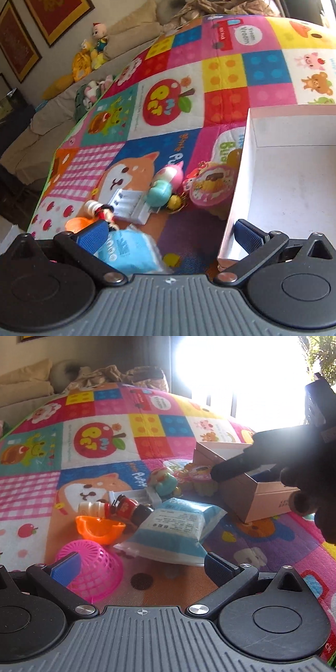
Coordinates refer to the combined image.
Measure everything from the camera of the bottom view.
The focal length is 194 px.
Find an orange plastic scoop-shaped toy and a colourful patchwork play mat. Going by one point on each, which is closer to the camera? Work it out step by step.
Orange plastic scoop-shaped toy: pixel (99, 530), depth ~ 22.9 cm
Colourful patchwork play mat: pixel (99, 439), depth ~ 49.1 cm
Depths: 22.9 < 49.1
Answer: orange plastic scoop-shaped toy
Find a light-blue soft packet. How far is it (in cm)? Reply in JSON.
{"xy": [174, 532], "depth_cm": 18.4}
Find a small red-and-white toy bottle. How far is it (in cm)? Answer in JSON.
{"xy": [99, 508], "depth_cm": 24.7}
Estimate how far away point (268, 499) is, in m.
0.245
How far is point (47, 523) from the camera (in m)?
0.260
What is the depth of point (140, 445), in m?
0.508
